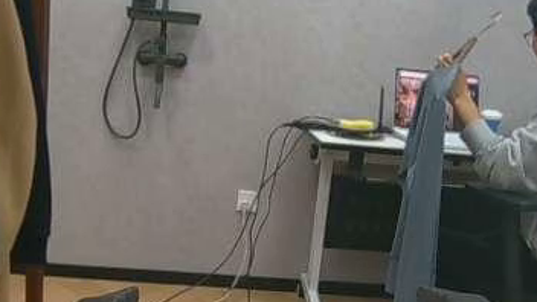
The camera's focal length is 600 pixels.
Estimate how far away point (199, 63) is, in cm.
241.0
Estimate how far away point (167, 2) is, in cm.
230.8
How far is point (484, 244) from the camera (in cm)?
173.2
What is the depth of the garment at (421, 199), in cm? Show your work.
Real size ≈ 9.3 cm
Edge pixels: (402, 197), (440, 202)
Size in pixels = sqrt((440 - 402)^2 + (202 - 197)^2) = 38 px
Distance from the camera = focal length * real size / size in pixels = 600 * 9.3 / 38 = 146.8 cm
